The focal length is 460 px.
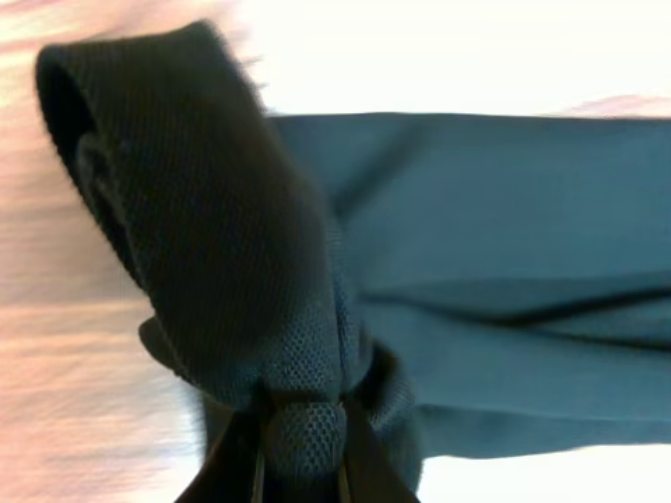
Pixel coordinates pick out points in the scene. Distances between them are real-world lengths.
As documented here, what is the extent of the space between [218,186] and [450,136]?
0.391 ft

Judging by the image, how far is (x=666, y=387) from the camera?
21.0 centimetres

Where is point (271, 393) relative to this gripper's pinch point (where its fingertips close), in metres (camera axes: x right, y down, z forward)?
(-0.004, -0.009, -0.016)

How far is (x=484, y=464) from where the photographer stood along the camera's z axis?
227 mm

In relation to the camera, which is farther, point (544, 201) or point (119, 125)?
point (544, 201)

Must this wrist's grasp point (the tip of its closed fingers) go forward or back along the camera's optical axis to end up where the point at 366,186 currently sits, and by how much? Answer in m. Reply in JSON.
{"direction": "forward", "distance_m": 0.078}

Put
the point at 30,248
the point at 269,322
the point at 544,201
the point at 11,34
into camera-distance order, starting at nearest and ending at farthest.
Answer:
1. the point at 269,322
2. the point at 11,34
3. the point at 30,248
4. the point at 544,201

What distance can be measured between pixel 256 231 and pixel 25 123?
0.128 meters

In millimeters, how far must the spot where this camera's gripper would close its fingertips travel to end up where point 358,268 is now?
92

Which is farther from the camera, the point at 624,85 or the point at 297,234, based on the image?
the point at 624,85

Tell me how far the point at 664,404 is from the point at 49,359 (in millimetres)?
270

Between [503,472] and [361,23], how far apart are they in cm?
21.7

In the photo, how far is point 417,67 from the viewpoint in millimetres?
171

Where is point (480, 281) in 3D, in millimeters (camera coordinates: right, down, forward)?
(60, 13, 194)

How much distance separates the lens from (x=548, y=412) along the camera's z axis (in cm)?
20.9

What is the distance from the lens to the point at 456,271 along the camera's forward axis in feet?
0.625

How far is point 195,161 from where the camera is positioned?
8.3 centimetres

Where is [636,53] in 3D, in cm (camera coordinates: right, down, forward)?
(11.6, -7.6, 18.1)

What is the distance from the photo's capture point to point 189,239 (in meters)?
0.081

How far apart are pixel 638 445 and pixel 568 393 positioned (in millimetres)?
69

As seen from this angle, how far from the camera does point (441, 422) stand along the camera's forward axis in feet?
0.690

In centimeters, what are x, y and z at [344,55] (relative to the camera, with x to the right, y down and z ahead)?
(0.3, -7.1, 16.5)

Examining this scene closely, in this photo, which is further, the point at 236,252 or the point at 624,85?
the point at 624,85

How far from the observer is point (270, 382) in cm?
7.6

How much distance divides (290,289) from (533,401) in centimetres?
16.9

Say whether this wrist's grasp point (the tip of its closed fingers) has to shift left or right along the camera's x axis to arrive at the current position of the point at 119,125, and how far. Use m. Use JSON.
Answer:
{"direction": "left", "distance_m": 0.033}

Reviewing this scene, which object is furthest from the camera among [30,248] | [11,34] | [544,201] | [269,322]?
[544,201]
